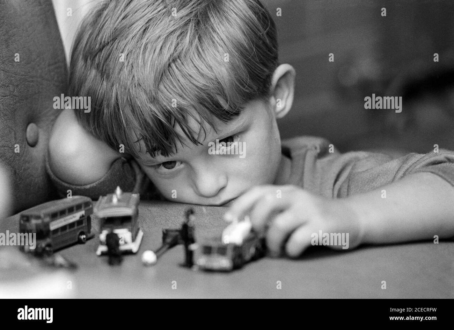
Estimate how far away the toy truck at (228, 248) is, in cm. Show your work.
Endpoints: (193, 261), (261, 238)
Physical size ≈ 5.1 cm
Size in the image = √((261 − 193)² + (261 − 238)²) = 72 px
Focal length ≈ 1450 px
Distance = focal length × physical size / size in the image = 1450 × 5.1 / 72 = 102.7 cm
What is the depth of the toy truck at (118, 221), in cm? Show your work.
Endpoints: (119, 188), (120, 252)
Physical size ≈ 4.7 cm
Size in the image = √((120 − 119)² + (252 − 188)²) = 64 px
Distance = focal length × physical size / size in the image = 1450 × 4.7 / 64 = 106.5 cm
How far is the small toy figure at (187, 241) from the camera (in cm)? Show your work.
Endpoints: (187, 208), (188, 268)
Physical size ≈ 4.3 cm
Size in the image = √((188 − 187)² + (268 − 208)²) = 60 px
Distance = focal length × physical size / size in the image = 1450 × 4.3 / 60 = 103.9 cm
